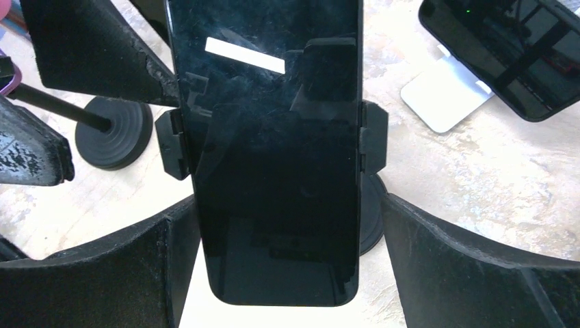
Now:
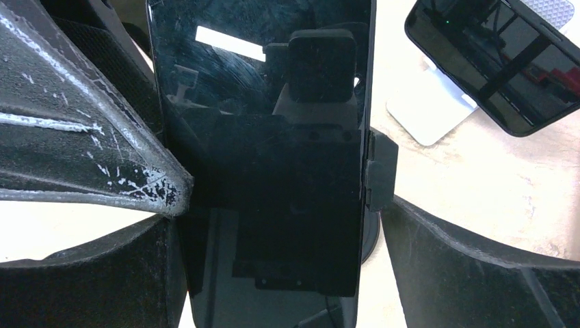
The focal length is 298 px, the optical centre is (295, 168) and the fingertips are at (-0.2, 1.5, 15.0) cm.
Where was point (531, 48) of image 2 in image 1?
[550, 34]
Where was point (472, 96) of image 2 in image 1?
[487, 83]
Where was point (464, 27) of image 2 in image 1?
[485, 16]
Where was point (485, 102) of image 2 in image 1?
[503, 90]
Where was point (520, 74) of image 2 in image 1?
[539, 60]
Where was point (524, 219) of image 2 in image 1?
[539, 206]
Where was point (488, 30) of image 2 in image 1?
[512, 19]
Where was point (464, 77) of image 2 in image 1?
[481, 65]
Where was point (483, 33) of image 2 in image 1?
[506, 22]
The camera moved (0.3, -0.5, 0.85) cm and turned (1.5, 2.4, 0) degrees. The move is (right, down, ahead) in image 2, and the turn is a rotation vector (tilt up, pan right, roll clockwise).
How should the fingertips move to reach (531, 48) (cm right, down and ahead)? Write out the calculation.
In image 1: (550, 34)
Lens distortion: small
Without the rotation = (550, 34) rotated by (-1.5, -2.4, 0) degrees = (526, 48)
Shift in x = 526 − 531 = -5 px, too small to triangulate
Depth by eye ≈ 21.5 cm
Right of the camera ≈ 17.3 cm
Down from the camera ≈ -8.9 cm
From the fingertips = (right, down, depth) − fingertips = (17.3, -8.9, 21.5) − (-0.2, 1.5, 15.0) = (17.5, -10.4, 6.5) cm
If I closed now, would that point be between the fingertips? no
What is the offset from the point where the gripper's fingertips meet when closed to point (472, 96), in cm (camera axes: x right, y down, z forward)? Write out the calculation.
In image 1: (487, 83)
Lens distortion: small
Without the rotation = (487, 83) rotated by (-1.5, -2.4, 0) degrees = (469, 93)
Shift in x = 469 − 472 = -3 px, too small to triangulate
Depth by eye ≈ 26.7 cm
Right of the camera ≈ 16.0 cm
Down from the camera ≈ -6.6 cm
From the fingertips = (right, down, depth) − fingertips = (16.0, -6.6, 26.7) − (-0.2, 1.5, 15.0) = (16.2, -8.1, 11.7) cm
If I closed now, would that point be between the fingertips? no
